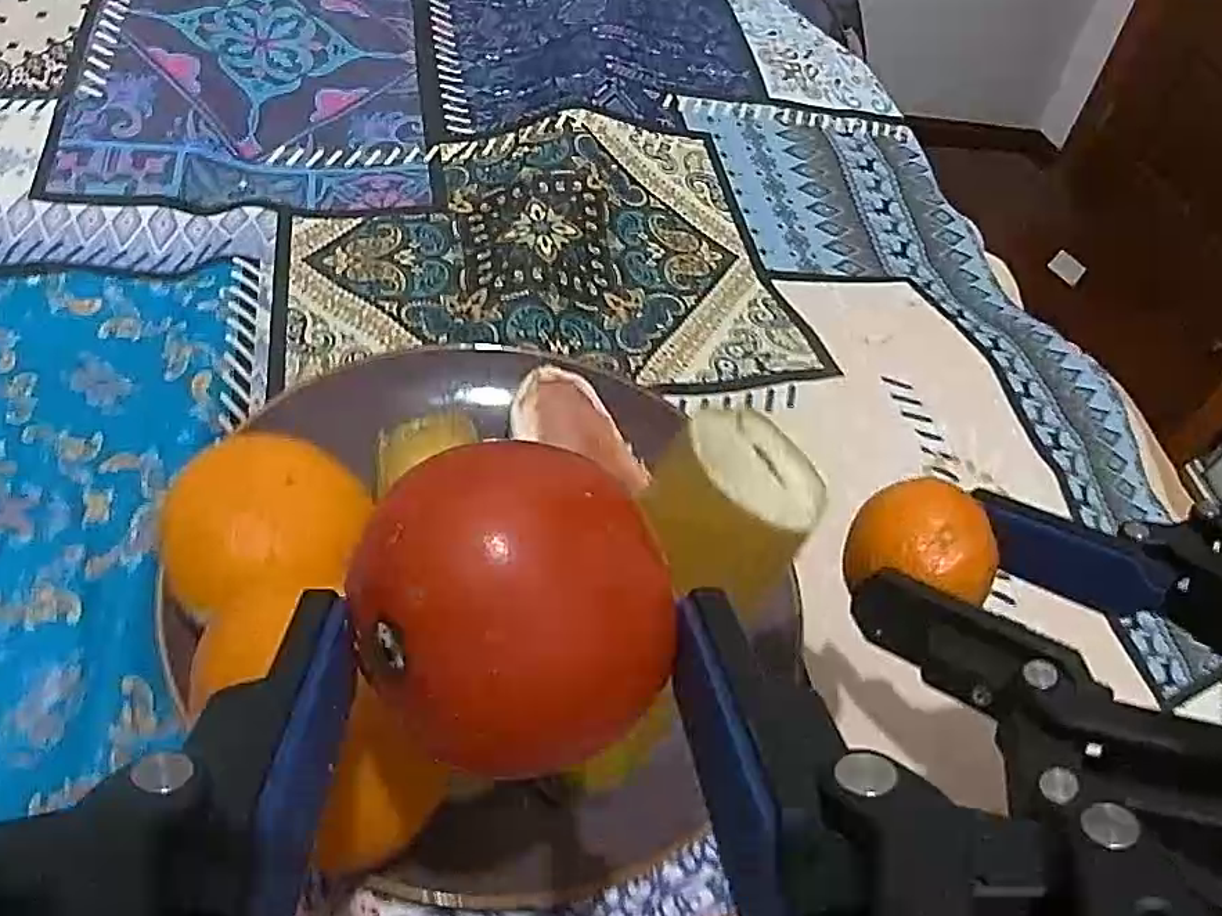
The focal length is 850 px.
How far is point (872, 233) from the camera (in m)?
0.45
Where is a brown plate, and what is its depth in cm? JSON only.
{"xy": [519, 841], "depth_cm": 19.7}
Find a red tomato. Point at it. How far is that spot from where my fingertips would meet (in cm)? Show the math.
Where the fingertips would meet: at (518, 615), depth ≈ 13.1 cm
Red tomato: at (512, 603), depth ≈ 10.0 cm
Ahead = object depth - fingertip depth = 10.0 - 13.1 = -3.1 cm
Right of the fingertips ≈ -0.1 cm
Down from the fingertips ≈ -0.9 cm
Straight-line distance = √(ahead² + right² + down²) = √((-3.1)² + (-0.1)² + (-0.9)²) = 3.2 cm
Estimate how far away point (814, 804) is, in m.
0.07
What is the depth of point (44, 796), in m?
0.18
